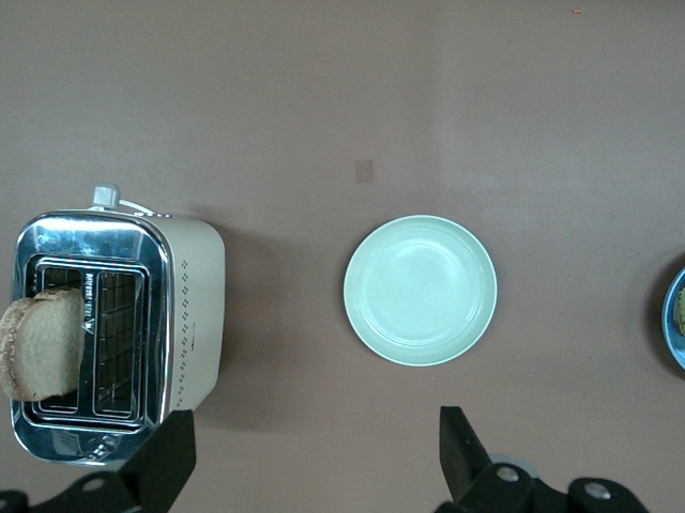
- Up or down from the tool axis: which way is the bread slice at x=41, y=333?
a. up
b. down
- b
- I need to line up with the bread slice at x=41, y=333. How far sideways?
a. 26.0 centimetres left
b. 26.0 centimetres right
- a
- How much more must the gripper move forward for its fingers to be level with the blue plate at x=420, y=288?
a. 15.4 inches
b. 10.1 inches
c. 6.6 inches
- a
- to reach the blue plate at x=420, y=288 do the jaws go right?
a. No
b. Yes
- b
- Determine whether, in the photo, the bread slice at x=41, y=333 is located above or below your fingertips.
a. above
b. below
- a
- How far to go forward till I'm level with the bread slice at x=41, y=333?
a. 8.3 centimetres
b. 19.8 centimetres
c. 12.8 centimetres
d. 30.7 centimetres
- b
